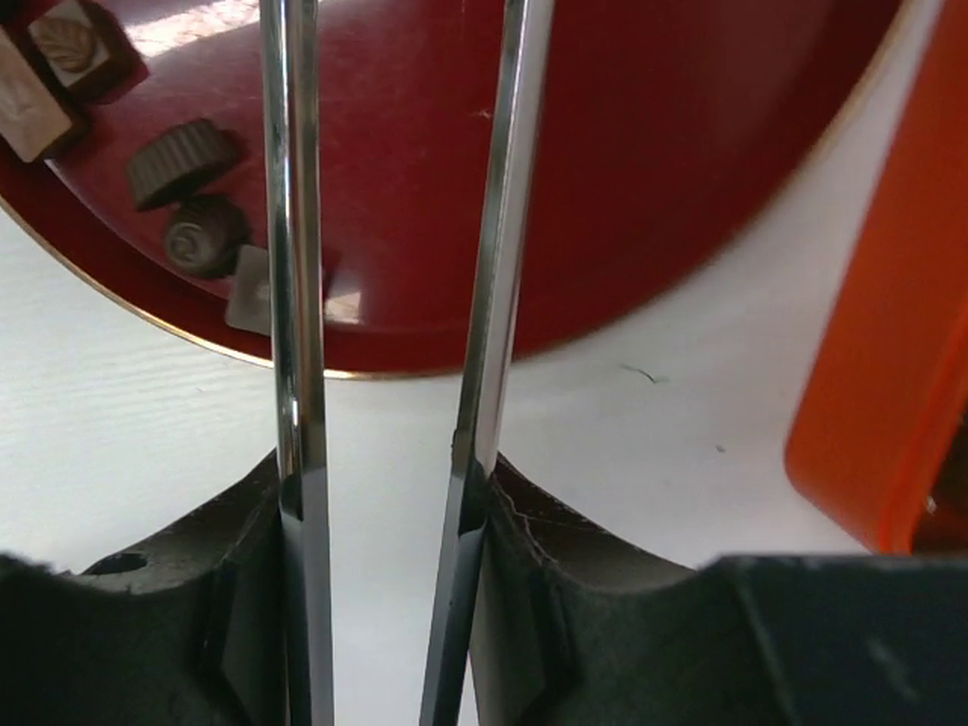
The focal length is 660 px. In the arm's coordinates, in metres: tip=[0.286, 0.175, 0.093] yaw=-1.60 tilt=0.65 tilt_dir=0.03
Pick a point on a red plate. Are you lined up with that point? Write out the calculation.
Red plate: pixel (699, 89)
Going straight down, the gripper lands at: (394, 374)
Error right in the image: about 0.093 m
Error up in the image: about 0.088 m
Image right, in the arm's axes = (cos(yaw), sin(yaw)) = (cos(-1.60), sin(-1.60)) = (-0.029, -1.000)
Image up, in the arm's axes = (-sin(yaw), cos(yaw)) = (1.000, -0.029)
Move = error right * image right + error up * image up = 0.093 * (-0.029, -1.000) + 0.088 * (1.000, -0.029) = (0.085, -0.096) m
Target = tip + move = (0.286, 0.175) + (0.085, -0.096) = (0.371, 0.079) m
Distance to move = sqrt(0.085^2 + (-0.096)^2) = 0.128 m
Lined up (within 0.02 m)? 0.128 >= 0.02, so no
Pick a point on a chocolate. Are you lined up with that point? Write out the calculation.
Chocolate: pixel (27, 114)
Going straight down, the gripper lands at: (394, 374)
Error right in the image: about -0.114 m
Error up in the image: about 0.080 m
Image right, in the arm's axes = (cos(yaw), sin(yaw)) = (cos(-1.60), sin(-1.60)) = (-0.029, -1.000)
Image up, in the arm's axes = (-sin(yaw), cos(yaw)) = (1.000, -0.029)
Move = error right * image right + error up * image up = -0.114 * (-0.029, -1.000) + 0.080 * (1.000, -0.029) = (0.083, 0.112) m
Target = tip + move = (0.286, 0.175) + (0.083, 0.112) = (0.369, 0.287) m
Distance to move = sqrt(0.083^2 + 0.112^2) = 0.139 m
Lined up (within 0.02 m)? 0.139 >= 0.02, so no
